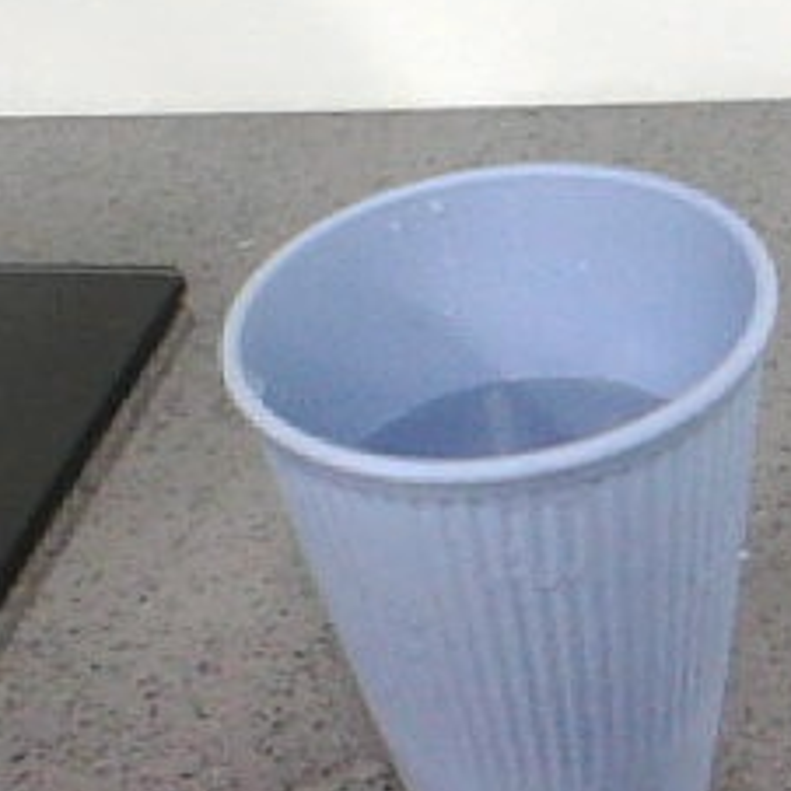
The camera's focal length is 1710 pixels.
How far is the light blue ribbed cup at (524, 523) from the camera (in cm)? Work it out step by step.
Physical span: about 7.0 cm
Opposite edges: (281, 491), (739, 552)
Span in pixels = sqrt((739 - 281)^2 + (552 - 491)^2) = 462 px
Depth = focal length * physical span / span in pixels = 1710 * 7.0 / 462 = 25.9 cm
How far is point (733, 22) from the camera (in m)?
0.50
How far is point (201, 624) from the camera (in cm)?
37.3
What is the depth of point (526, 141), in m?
0.51
